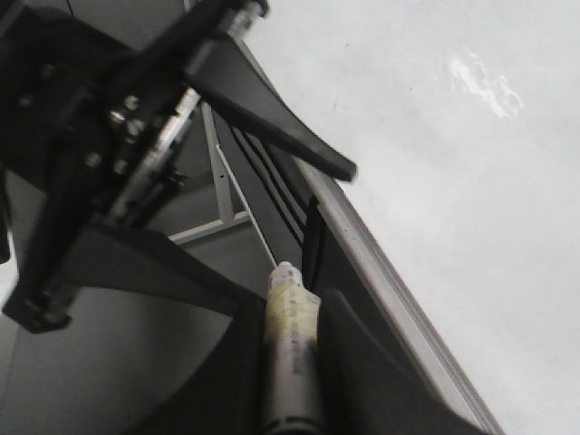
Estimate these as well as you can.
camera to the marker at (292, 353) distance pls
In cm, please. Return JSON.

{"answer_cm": 9.2}

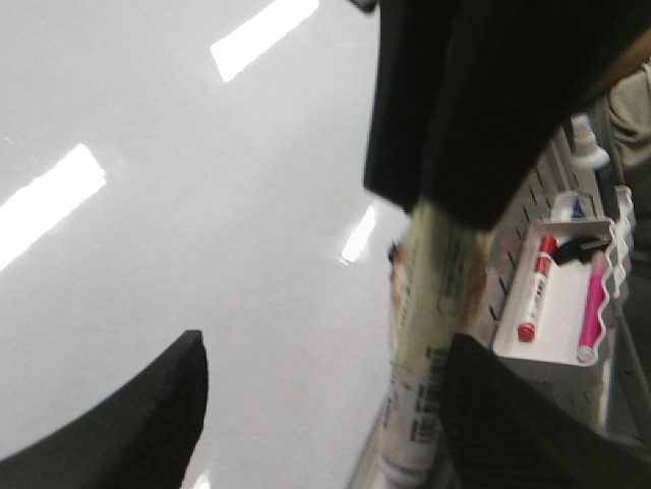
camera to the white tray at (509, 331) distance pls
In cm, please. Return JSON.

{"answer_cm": 47.0}

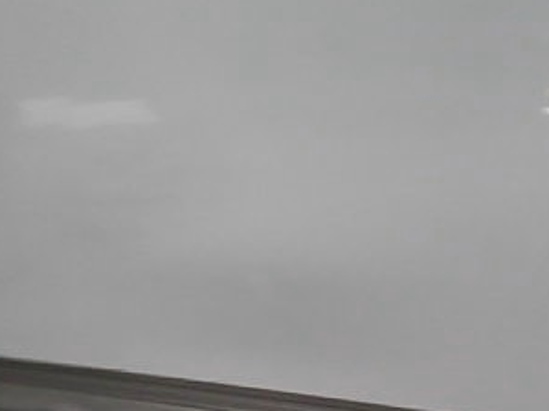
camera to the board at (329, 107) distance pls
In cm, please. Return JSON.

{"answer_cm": 24.2}

